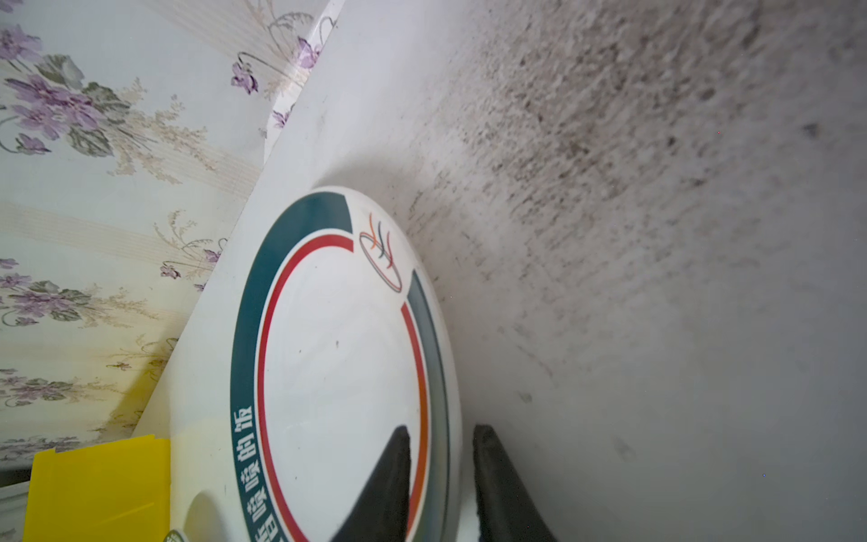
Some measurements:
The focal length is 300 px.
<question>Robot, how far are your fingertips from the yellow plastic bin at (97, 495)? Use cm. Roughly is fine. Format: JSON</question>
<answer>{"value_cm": 42}</answer>
